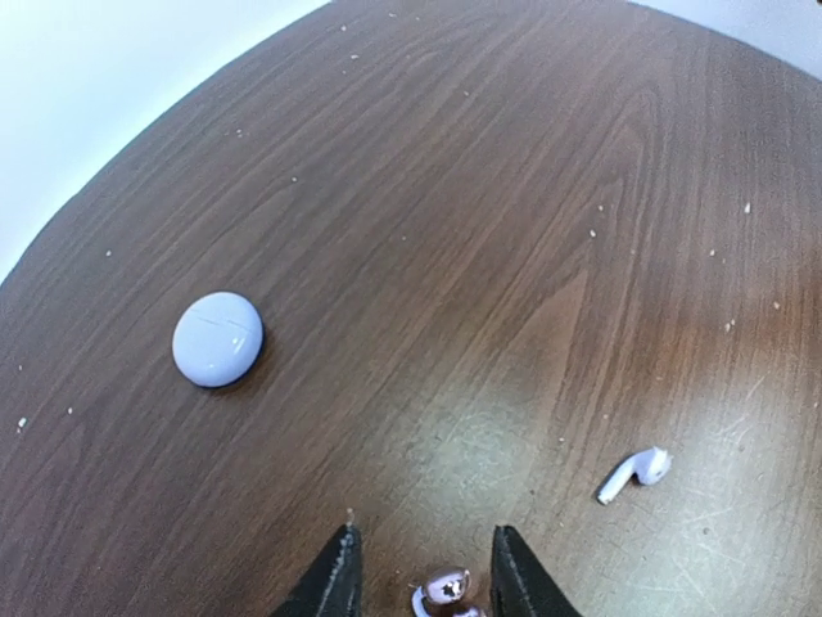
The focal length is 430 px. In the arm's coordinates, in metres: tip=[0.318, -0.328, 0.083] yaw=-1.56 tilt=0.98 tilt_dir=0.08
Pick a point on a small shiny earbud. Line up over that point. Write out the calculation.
Small shiny earbud: pixel (445, 591)
Going straight down, the gripper lands at: (445, 552)
Error right in the picture ~ -0.001 m
Error up in the picture ~ -0.016 m
Picture right, in the arm's axes = (cos(yaw), sin(yaw)) = (cos(-1.56), sin(-1.56)) = (0.011, -1.000)
Picture up, in the arm's axes = (-sin(yaw), cos(yaw)) = (1.000, 0.011)
Move = error right * picture right + error up * picture up = -0.001 * (0.011, -1.000) + (-0.016) * (1.000, 0.011) = (-0.016, 0.001) m
New position = tip + move = (0.318, -0.328) + (-0.016, 0.001) = (0.302, -0.327) m
Length of the move = sqrt((-0.016)**2 + 0.001**2) = 0.016 m
Lined up before the move (within 0.02 m)? 0.016 < 0.02, so yes
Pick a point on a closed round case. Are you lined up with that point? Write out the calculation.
Closed round case: pixel (217, 339)
Going straight down, the gripper lands at: (445, 552)
Error right in the picture ~ -0.106 m
Error up in the picture ~ 0.088 m
Picture right, in the arm's axes = (cos(yaw), sin(yaw)) = (cos(-1.56), sin(-1.56)) = (0.011, -1.000)
Picture up, in the arm's axes = (-sin(yaw), cos(yaw)) = (1.000, 0.011)
Move = error right * picture right + error up * picture up = -0.106 * (0.011, -1.000) + 0.088 * (1.000, 0.011) = (0.087, 0.107) m
New position = tip + move = (0.318, -0.328) + (0.087, 0.107) = (0.405, -0.221) m
Length of the move = sqrt(0.087**2 + 0.107**2) = 0.138 m
Lined up (within 0.02 m)? 0.138 >= 0.02, so no
